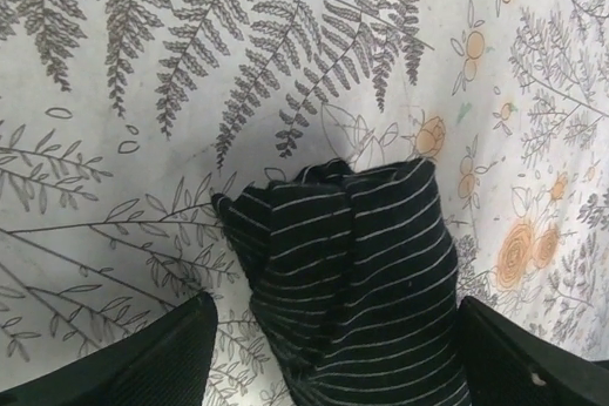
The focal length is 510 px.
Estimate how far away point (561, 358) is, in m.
0.097
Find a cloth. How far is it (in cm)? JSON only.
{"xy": [337, 235], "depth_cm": 12.2}
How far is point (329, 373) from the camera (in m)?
0.133
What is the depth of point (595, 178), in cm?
34.4
